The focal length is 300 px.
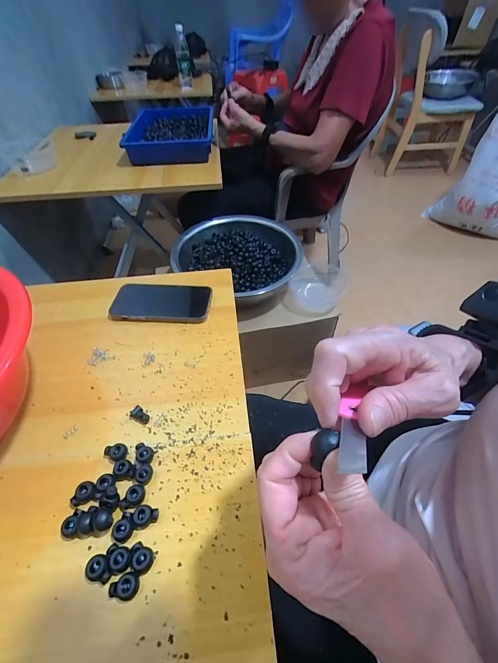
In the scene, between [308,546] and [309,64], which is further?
[309,64]

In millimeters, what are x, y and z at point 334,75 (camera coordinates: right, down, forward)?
(205, -614, 718)

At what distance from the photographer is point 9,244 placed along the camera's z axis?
808 mm

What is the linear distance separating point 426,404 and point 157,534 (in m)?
0.25

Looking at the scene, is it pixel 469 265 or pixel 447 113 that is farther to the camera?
pixel 447 113

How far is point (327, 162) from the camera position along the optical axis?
0.82 meters

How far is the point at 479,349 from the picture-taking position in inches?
9.52

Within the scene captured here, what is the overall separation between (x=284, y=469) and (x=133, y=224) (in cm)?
101.8

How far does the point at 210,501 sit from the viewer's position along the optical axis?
28.7 centimetres

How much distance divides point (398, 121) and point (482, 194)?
3.492 ft

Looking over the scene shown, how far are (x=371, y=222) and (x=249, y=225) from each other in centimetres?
116.1

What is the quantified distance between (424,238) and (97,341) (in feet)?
5.12

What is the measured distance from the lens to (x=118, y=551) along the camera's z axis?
254 mm

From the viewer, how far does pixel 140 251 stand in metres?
1.29

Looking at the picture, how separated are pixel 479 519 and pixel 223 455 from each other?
8.45 inches

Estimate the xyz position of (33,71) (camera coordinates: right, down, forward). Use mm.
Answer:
(-708, -855, 986)

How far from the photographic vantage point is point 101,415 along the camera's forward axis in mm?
348

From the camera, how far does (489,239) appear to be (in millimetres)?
1402

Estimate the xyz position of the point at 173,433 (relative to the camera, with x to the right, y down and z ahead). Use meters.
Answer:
(-0.083, 0.113, 0.332)

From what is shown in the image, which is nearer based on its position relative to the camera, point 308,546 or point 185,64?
point 308,546

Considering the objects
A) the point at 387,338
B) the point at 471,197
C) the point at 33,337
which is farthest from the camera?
the point at 471,197

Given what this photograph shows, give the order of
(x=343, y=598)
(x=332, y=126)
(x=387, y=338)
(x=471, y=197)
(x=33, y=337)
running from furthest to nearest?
(x=471, y=197), (x=332, y=126), (x=33, y=337), (x=387, y=338), (x=343, y=598)

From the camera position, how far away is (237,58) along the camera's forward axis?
213.1 cm
